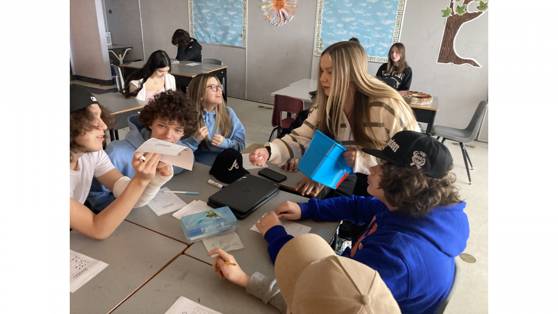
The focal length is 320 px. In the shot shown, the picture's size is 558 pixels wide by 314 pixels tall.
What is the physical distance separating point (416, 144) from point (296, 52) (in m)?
5.60

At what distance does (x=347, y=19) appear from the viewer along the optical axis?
567cm

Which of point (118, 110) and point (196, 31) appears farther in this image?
point (196, 31)

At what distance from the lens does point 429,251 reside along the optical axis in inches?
38.0

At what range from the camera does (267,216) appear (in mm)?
1362

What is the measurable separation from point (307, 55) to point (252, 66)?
4.32ft

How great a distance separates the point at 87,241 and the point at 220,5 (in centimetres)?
650

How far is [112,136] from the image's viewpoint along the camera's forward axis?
12.1 ft

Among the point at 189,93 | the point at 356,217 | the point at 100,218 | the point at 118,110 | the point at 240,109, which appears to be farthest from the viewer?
the point at 240,109

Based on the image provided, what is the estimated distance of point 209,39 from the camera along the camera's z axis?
7090 millimetres

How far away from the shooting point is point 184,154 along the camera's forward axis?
1.24 metres

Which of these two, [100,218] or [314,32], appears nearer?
[100,218]

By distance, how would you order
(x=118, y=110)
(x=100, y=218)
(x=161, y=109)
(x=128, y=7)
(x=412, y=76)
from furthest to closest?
1. (x=128, y=7)
2. (x=412, y=76)
3. (x=118, y=110)
4. (x=161, y=109)
5. (x=100, y=218)

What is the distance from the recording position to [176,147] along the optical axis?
1226 mm

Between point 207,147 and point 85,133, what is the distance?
1.13 metres

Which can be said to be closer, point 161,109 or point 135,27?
point 161,109

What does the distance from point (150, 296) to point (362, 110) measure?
4.58ft

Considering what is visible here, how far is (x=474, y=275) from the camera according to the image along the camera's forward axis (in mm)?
2361

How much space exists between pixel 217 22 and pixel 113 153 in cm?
582

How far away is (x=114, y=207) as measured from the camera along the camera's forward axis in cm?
124

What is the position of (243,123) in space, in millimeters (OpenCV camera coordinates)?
(-639, -600, 5605)

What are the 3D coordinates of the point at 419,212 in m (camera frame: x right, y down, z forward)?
(0.46, 0.18, 1.03)

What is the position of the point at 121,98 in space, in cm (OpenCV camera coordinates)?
(-184, -68, 369)
